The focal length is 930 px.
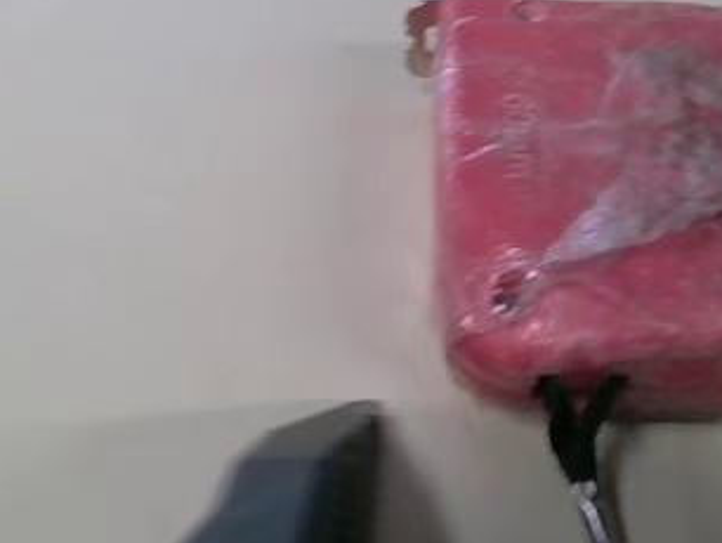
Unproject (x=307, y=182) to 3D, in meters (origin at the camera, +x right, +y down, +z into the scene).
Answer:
(-0.007, -0.012, 0.127)

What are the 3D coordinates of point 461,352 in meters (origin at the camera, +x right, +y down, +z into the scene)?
(0.011, 0.009, 0.099)

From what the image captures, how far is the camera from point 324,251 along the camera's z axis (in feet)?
0.392

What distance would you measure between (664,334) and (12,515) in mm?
70

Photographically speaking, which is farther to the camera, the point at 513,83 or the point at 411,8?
the point at 411,8

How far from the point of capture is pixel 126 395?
0.355 feet

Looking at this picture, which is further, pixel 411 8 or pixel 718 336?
pixel 411 8

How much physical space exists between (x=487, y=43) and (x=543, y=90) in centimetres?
1.1

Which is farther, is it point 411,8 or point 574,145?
point 411,8

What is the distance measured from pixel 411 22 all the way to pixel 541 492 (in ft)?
0.241

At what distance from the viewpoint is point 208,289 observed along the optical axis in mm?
117

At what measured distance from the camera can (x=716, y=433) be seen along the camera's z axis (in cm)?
10.2

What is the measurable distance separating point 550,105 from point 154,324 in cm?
5.4

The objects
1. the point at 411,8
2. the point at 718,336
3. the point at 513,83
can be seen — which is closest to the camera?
the point at 718,336

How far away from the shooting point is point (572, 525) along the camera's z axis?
0.096m

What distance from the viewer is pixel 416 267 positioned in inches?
4.61

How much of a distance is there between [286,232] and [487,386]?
36 millimetres

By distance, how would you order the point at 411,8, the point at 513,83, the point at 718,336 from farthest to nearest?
the point at 411,8 → the point at 513,83 → the point at 718,336

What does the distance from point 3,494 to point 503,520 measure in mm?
53

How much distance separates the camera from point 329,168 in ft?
0.422

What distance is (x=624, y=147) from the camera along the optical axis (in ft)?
0.350

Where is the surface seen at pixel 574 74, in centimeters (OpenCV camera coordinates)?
(2.6, -2.4, 11.5)

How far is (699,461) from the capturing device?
100 mm
